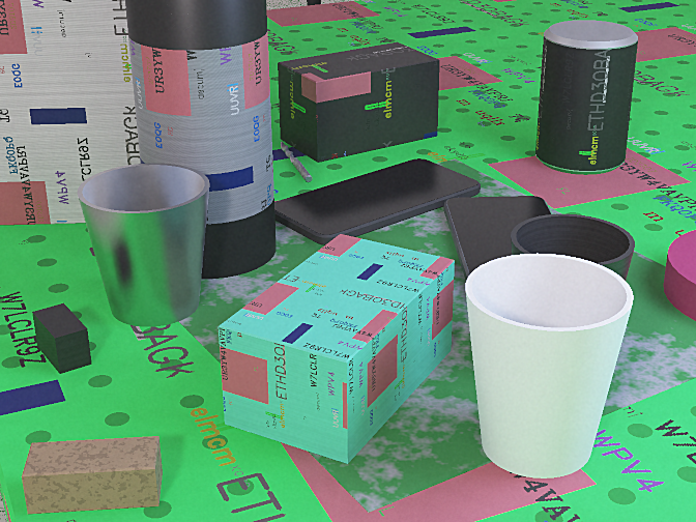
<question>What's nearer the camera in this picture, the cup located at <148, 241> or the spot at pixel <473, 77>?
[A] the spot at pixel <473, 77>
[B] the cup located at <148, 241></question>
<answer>B</answer>
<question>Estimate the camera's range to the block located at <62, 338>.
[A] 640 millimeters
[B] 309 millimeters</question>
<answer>A</answer>
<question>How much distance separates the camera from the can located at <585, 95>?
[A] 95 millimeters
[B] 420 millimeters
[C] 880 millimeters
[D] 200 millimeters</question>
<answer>C</answer>
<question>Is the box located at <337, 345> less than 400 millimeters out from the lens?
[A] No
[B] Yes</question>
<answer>A</answer>
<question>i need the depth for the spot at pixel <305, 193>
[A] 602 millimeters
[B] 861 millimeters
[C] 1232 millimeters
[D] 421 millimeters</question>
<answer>B</answer>
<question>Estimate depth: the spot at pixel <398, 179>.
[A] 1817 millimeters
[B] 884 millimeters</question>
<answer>B</answer>
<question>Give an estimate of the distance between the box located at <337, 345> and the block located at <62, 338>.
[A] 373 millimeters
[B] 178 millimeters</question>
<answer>B</answer>
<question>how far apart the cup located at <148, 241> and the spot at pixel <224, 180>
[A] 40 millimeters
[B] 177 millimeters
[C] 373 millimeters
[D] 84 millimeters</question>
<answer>D</answer>
